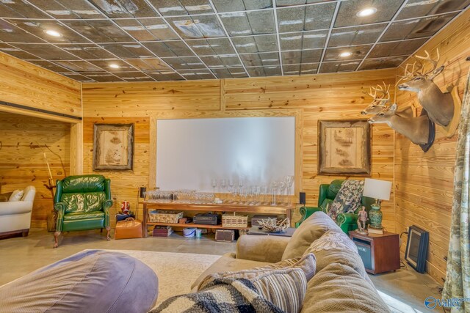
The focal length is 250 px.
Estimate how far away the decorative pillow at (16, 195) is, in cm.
455.3
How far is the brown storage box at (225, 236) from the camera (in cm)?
430.5
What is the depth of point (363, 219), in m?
3.227
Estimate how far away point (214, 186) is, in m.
4.742
